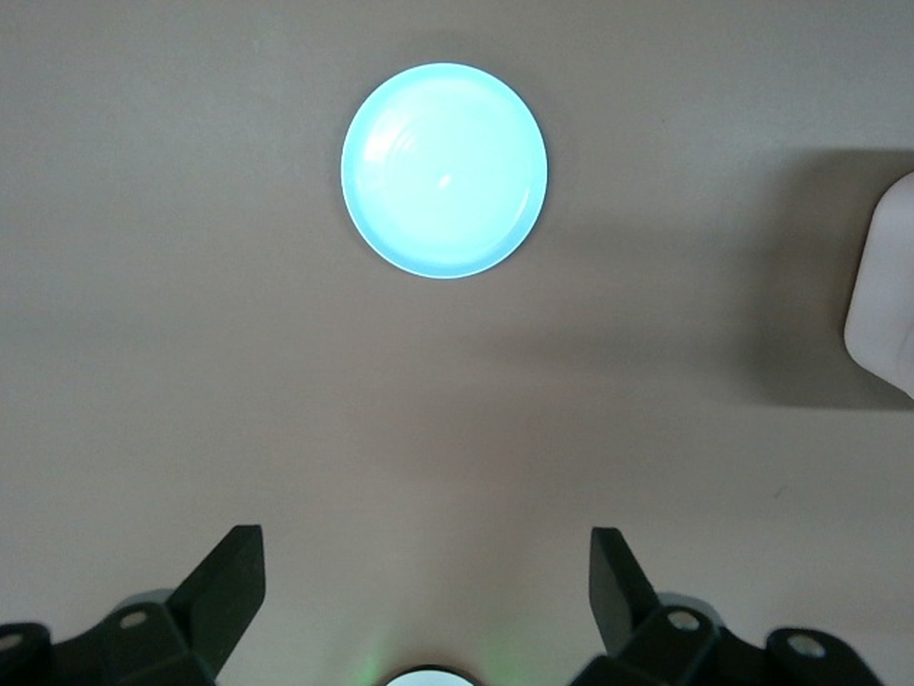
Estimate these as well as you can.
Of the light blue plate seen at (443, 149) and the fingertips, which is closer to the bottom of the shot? the fingertips
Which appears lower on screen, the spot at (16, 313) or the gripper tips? the gripper tips
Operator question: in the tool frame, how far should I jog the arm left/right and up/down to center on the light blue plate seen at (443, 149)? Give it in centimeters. left 0.7, up 21.3
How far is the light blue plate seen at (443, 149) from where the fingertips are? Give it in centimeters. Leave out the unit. 41.5
